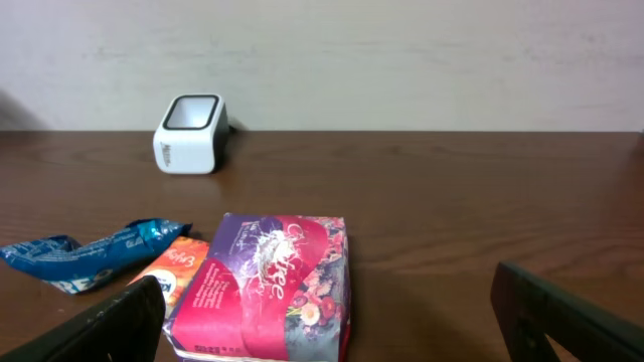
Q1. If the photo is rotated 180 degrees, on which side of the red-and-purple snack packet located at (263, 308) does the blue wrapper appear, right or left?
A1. Right.

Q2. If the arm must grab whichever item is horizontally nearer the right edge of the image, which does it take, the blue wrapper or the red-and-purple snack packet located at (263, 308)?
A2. The red-and-purple snack packet.

